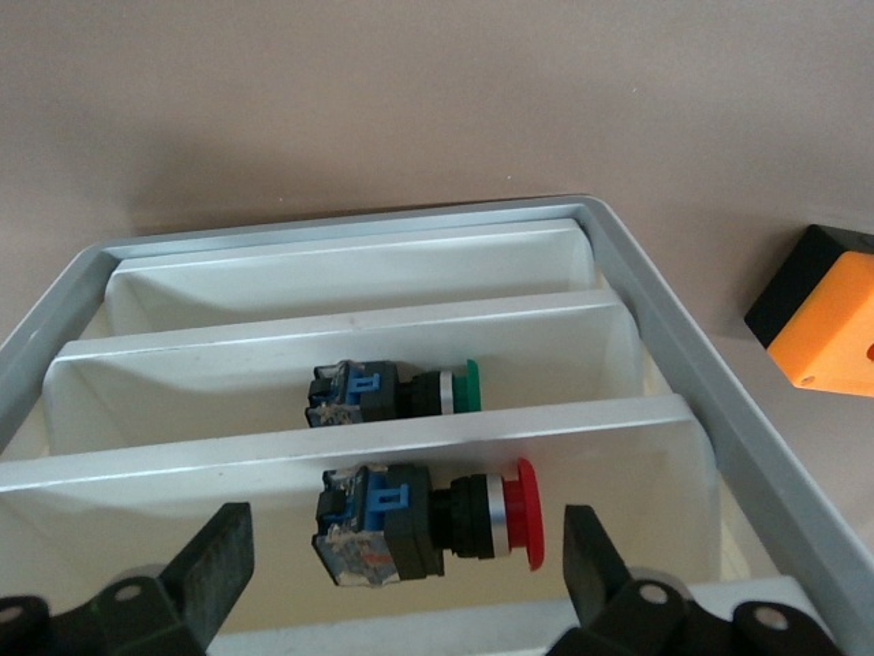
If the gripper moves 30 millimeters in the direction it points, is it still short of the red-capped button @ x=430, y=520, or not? no
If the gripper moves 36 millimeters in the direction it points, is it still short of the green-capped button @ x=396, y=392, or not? yes
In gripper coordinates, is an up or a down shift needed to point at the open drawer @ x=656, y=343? up
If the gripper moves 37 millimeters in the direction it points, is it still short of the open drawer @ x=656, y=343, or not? yes
